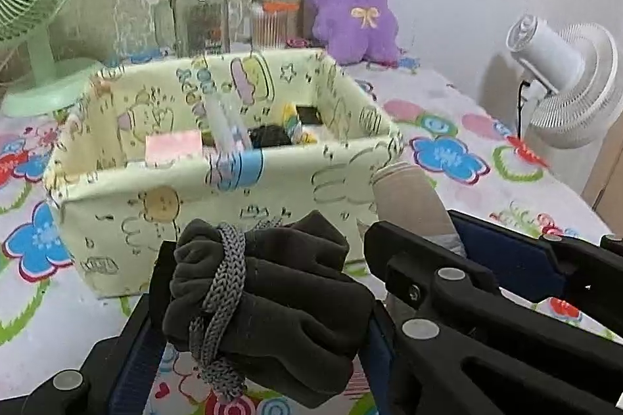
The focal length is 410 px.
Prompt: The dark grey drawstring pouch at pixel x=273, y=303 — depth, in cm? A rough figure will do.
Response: 10 cm

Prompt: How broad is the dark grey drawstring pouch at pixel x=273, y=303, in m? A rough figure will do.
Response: 0.05 m

